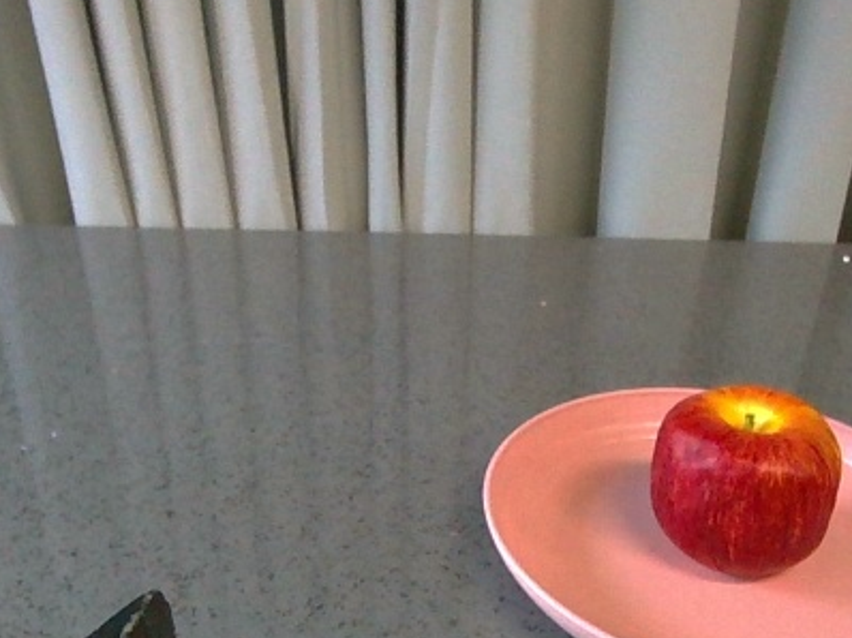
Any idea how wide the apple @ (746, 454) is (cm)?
6.6cm
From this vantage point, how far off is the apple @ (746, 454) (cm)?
30.3cm
